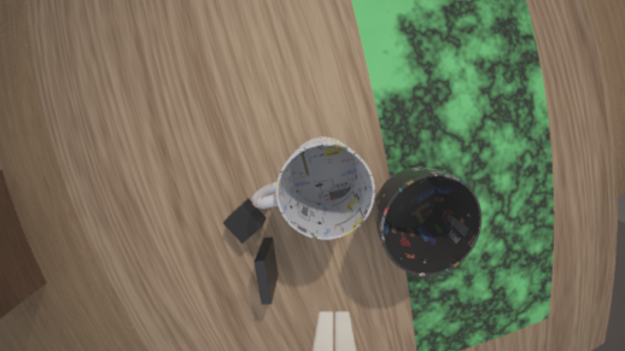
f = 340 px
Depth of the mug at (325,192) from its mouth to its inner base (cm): 10 cm
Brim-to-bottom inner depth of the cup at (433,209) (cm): 9 cm
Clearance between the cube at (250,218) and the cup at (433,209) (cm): 12 cm
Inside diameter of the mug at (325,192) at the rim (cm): 7 cm
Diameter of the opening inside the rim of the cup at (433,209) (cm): 9 cm
